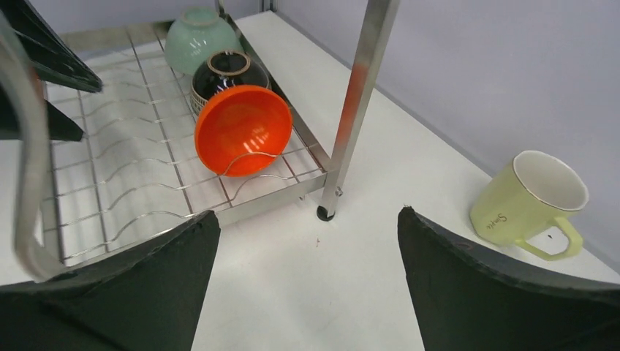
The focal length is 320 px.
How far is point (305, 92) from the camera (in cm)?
55.6
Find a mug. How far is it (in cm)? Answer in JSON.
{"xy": [500, 215], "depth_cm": 36.7}
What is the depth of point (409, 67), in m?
0.542
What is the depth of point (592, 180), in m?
0.406
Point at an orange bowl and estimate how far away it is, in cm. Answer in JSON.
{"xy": [244, 126], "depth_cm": 36.7}
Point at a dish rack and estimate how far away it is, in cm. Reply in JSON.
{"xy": [130, 184], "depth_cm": 39.9}
